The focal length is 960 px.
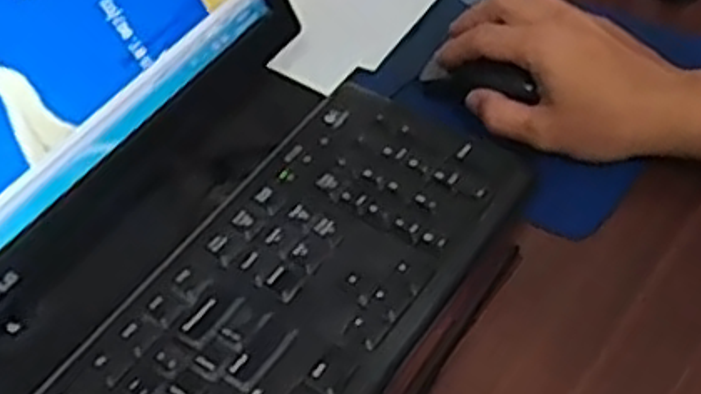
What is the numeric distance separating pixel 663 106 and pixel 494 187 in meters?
0.104

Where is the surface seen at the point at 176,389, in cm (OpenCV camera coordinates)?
(-8.3, 9.5, 50.0)

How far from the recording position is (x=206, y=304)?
530 mm

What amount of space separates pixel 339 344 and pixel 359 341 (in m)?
0.010

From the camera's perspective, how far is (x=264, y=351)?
50.3 centimetres

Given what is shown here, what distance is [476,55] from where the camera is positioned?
562 mm

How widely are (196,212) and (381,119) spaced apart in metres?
0.130

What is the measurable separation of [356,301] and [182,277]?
9.9 centimetres

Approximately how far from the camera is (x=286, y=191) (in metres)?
0.565

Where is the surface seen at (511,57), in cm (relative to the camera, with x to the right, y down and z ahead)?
(9.3, -8.1, 54.4)

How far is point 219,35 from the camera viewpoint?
1.806 ft

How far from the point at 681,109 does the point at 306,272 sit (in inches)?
8.74

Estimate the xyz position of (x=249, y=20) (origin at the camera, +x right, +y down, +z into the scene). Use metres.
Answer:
(-0.056, -0.101, 0.560)

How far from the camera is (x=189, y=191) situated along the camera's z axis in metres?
0.619

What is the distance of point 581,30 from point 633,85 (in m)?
0.044

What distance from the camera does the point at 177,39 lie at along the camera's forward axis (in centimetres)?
53.3

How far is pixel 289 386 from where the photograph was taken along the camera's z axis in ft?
1.592

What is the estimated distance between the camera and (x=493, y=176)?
1.759 ft
